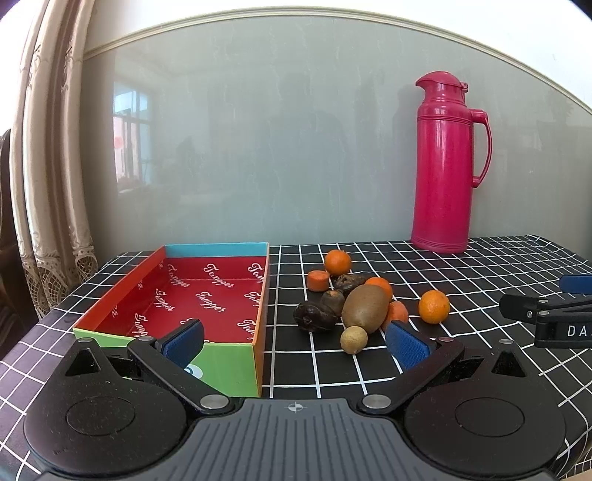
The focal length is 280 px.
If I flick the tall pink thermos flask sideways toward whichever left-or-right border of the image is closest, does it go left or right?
Right.
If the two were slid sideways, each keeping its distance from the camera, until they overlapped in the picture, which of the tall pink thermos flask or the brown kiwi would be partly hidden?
The tall pink thermos flask.
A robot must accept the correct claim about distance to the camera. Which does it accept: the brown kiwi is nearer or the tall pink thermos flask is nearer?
The brown kiwi is nearer.
